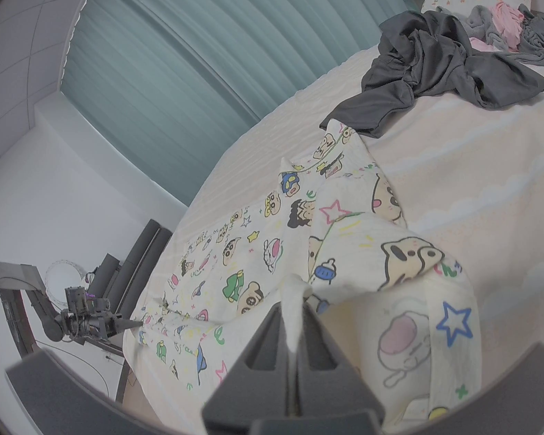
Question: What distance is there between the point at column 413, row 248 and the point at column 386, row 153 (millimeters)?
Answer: 144 millimeters

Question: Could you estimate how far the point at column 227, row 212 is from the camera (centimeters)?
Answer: 45.8 centimeters

